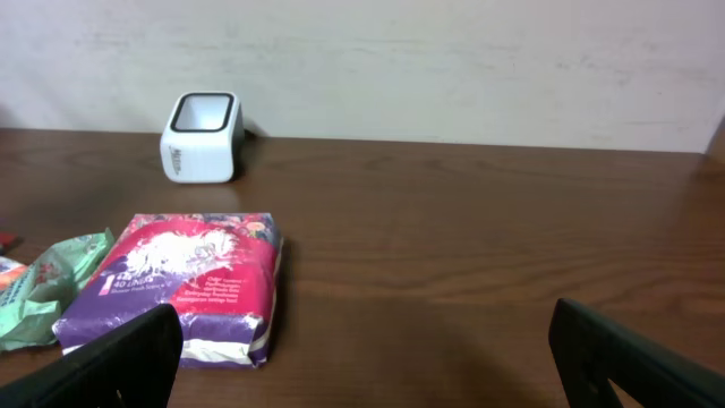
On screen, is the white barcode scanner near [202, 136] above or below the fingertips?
above
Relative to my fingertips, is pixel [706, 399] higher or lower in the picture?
lower
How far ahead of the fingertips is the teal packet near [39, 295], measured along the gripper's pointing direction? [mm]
131
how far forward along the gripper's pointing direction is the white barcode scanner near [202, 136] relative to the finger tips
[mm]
371
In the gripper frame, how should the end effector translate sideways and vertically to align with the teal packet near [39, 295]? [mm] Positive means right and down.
(-225, 94)
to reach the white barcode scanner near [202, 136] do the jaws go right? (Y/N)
N
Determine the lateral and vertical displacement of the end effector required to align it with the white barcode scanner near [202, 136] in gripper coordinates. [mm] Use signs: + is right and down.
(-196, 43)
